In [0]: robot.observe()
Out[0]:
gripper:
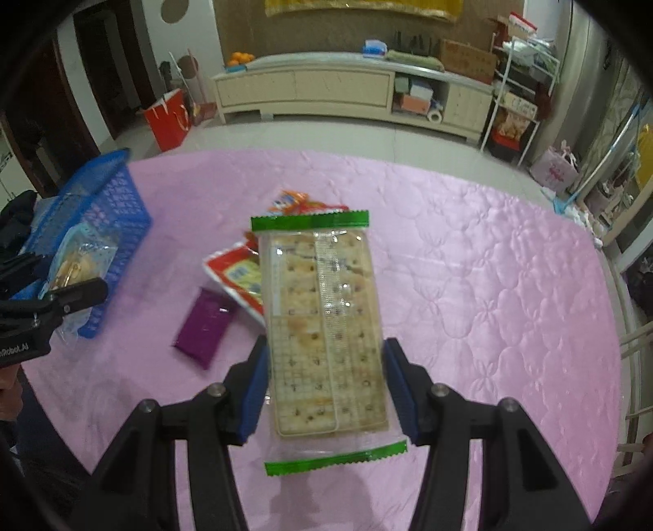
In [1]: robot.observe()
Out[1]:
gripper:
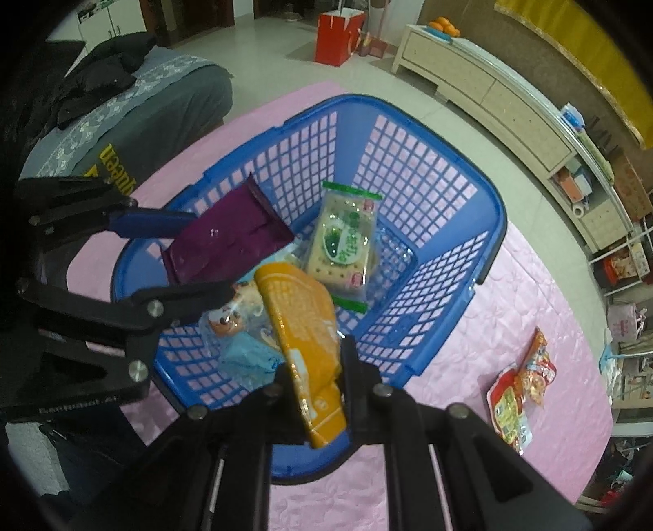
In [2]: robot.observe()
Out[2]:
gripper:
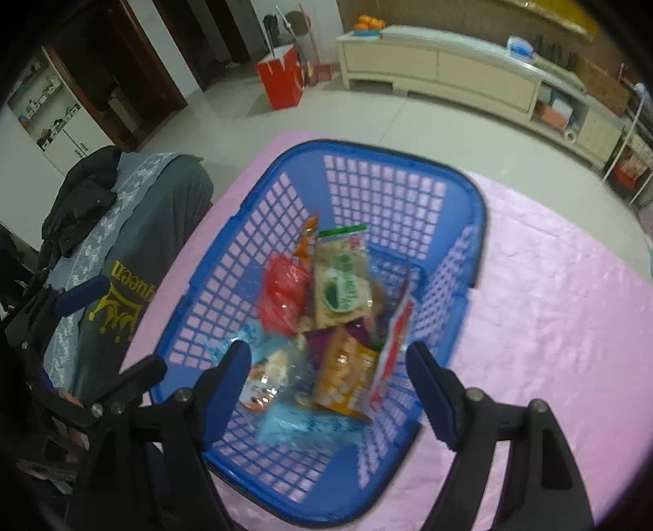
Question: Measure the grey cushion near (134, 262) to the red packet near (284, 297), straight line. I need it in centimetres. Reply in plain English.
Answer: The grey cushion near (134, 262) and the red packet near (284, 297) sit about 47.6 cm from each other.

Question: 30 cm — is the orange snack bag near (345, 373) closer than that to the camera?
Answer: yes

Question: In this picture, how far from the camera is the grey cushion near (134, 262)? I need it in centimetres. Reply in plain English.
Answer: The grey cushion near (134, 262) lies at roughly 45.7 cm from the camera.

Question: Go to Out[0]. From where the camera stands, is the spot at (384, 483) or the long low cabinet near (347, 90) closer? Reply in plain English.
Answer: Weighing the spot at (384, 483) against the long low cabinet near (347, 90) for camera distance, the nearer is the spot at (384, 483).

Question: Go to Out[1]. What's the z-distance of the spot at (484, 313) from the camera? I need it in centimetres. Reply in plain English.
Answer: The picture puts the spot at (484, 313) at a depth of 24.6 cm.

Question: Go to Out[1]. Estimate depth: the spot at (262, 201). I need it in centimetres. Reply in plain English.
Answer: From the lens, the spot at (262, 201) is about 12.7 cm away.

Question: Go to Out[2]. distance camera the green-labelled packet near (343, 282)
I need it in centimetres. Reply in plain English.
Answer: The estimated depth of the green-labelled packet near (343, 282) from the camera is 23.6 cm.

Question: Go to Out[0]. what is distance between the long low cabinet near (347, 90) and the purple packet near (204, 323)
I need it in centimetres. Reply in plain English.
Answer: The long low cabinet near (347, 90) and the purple packet near (204, 323) are 143.5 cm apart.

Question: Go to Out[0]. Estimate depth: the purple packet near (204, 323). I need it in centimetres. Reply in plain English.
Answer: The picture puts the purple packet near (204, 323) at a depth of 22.5 cm.

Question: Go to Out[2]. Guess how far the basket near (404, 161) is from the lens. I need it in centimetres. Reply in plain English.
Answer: The basket near (404, 161) sits 16.9 cm from the camera.

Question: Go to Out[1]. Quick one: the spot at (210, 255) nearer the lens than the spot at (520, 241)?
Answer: yes

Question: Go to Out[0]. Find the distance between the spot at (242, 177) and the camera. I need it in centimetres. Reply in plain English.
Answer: From the lens, the spot at (242, 177) is about 35.0 cm away.

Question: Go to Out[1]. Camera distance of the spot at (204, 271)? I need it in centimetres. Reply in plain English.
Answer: The distance between the lens and the spot at (204, 271) is 11.9 cm.

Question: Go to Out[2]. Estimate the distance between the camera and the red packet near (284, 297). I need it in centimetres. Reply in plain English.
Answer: The picture puts the red packet near (284, 297) at a depth of 22.5 cm.

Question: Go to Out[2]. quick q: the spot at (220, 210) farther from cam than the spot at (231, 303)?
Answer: yes

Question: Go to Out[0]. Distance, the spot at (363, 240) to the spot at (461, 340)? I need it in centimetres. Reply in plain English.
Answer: As the crow flies, the spot at (363, 240) to the spot at (461, 340) is 16.5 cm.

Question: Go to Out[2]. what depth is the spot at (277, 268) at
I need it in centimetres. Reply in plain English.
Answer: In camera coordinates, the spot at (277, 268) has a depth of 23.0 cm.

